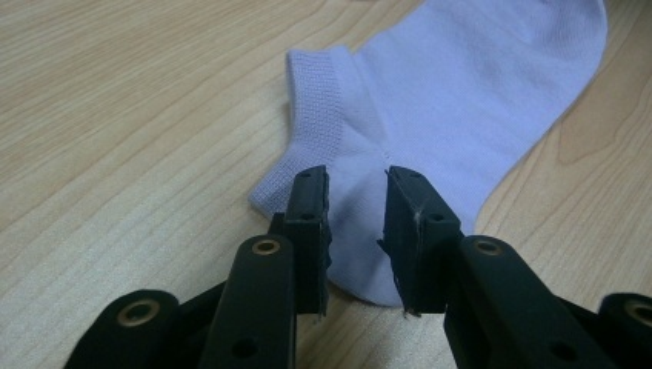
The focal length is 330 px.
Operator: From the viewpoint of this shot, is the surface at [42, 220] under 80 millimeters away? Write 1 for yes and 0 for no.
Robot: 0
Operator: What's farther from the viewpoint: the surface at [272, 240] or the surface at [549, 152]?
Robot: the surface at [549, 152]
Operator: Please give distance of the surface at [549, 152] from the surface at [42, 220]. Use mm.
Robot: 191 millimeters
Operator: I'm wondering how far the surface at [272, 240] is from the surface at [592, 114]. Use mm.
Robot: 164 millimeters
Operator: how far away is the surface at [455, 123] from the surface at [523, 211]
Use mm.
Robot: 43 millimeters
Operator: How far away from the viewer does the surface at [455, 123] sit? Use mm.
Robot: 139 millimeters
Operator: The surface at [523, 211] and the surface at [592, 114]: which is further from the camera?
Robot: the surface at [592, 114]
